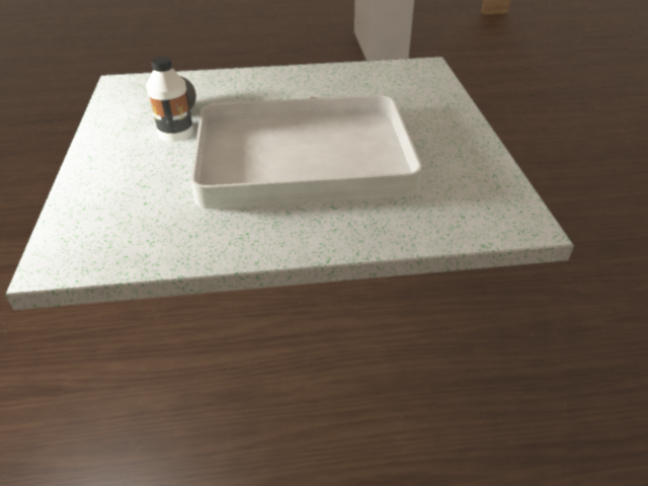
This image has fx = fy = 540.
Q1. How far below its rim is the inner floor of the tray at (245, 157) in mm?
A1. 34 millimeters.

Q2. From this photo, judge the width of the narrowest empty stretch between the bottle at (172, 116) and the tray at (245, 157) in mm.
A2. 18 millimeters.

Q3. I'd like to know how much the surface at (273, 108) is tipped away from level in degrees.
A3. 90°.

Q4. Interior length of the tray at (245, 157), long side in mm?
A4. 323 millimeters.

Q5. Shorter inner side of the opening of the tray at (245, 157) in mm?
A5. 241 millimeters.

